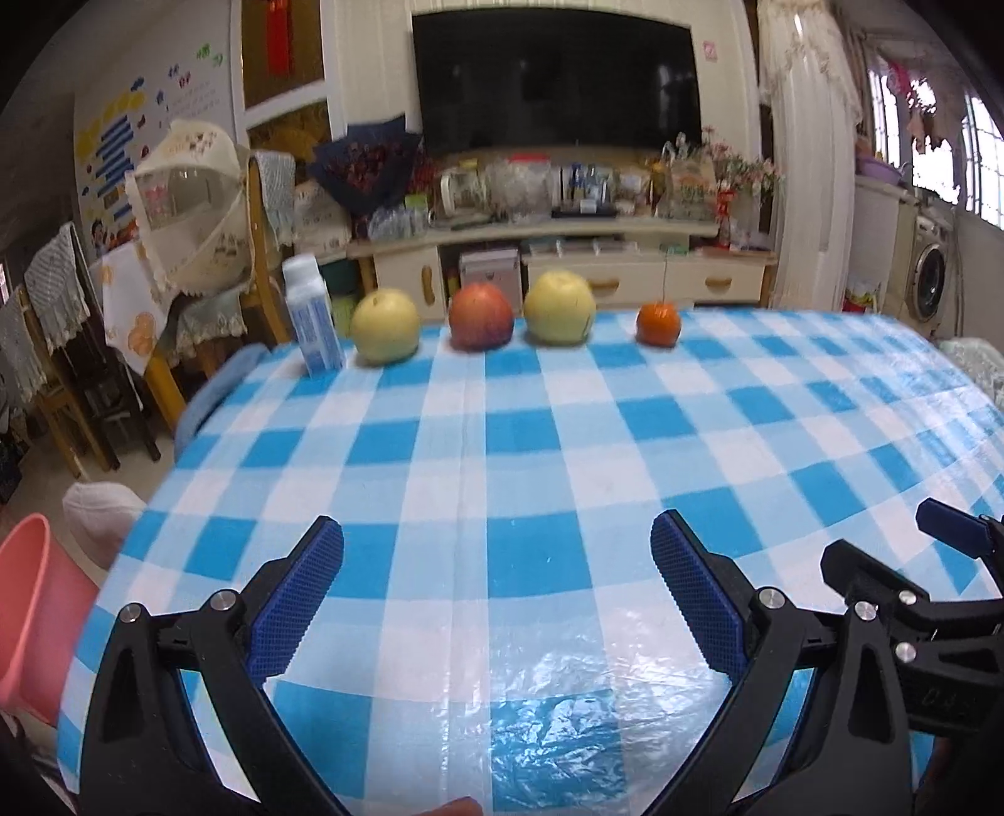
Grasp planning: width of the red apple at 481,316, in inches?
~2.8 in.
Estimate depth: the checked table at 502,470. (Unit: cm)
~26.3 cm.
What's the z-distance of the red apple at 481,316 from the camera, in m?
~0.393 m.
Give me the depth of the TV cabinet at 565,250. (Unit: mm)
~1328 mm.
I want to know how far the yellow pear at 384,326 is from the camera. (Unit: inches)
~15.2 in.
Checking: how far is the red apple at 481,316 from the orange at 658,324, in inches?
~7.4 in.
